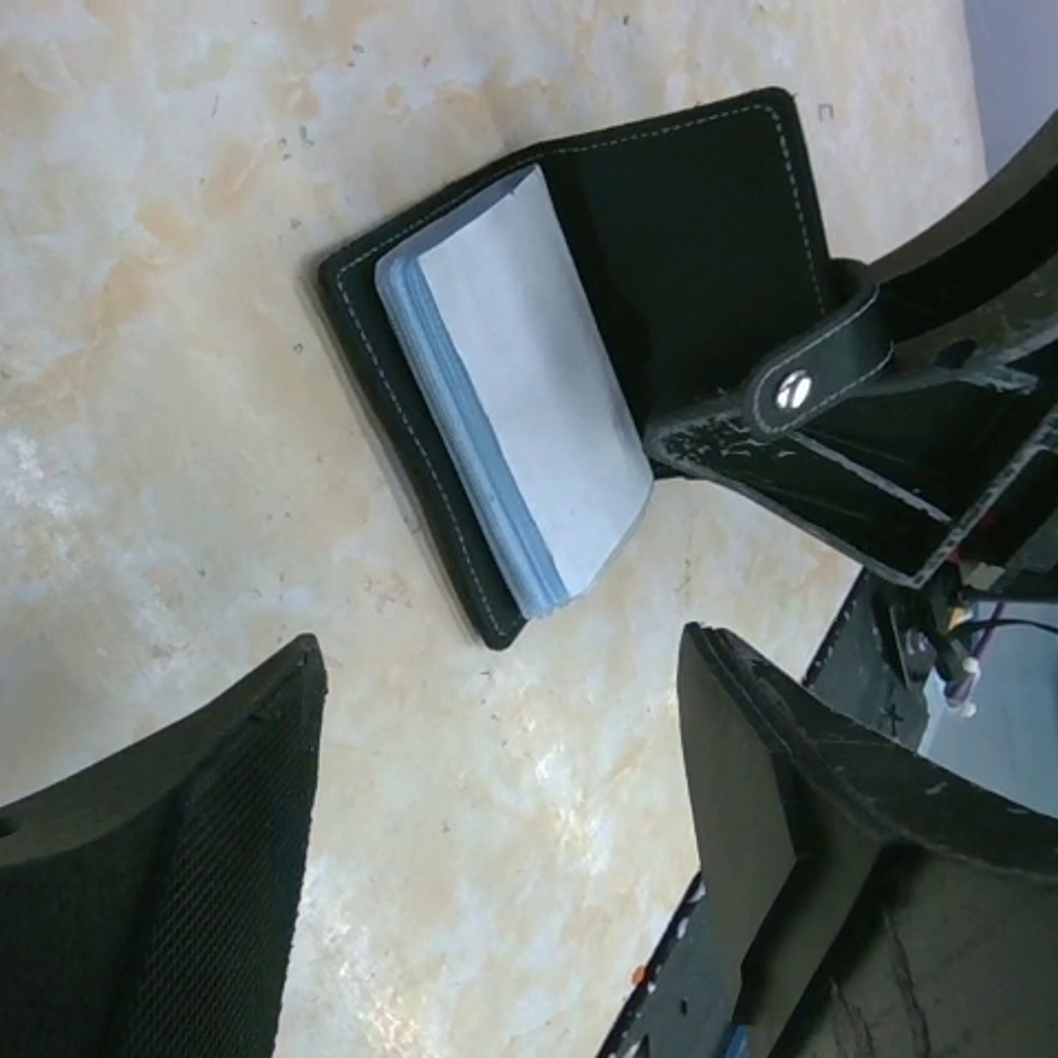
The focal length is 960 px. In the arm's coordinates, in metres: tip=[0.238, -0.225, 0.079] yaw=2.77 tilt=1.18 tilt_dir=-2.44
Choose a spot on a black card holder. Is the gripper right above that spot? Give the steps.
Black card holder: pixel (684, 199)
Where the gripper would land: (262, 641)
Offset right in the picture ≈ 0.087 m
Offset up in the picture ≈ 0.108 m
Picture right, in the arm's axes = (cos(yaw), sin(yaw)) = (cos(2.77), sin(2.77)) = (-0.932, 0.363)
Picture up, in the arm's axes = (-sin(yaw), cos(yaw)) = (-0.363, -0.932)
Move = offset right × picture right + offset up × picture up = 0.087 × (-0.932, 0.363) + 0.108 × (-0.363, -0.932) = (-0.120, -0.069) m
Target = tip + move = (0.238, -0.225) + (-0.120, -0.069) = (0.118, -0.294) m
Length of the move = √((-0.120)² + (-0.069)²) = 0.138 m
Lined up (within 0.02 m)? 0.138 ≥ 0.02, so no
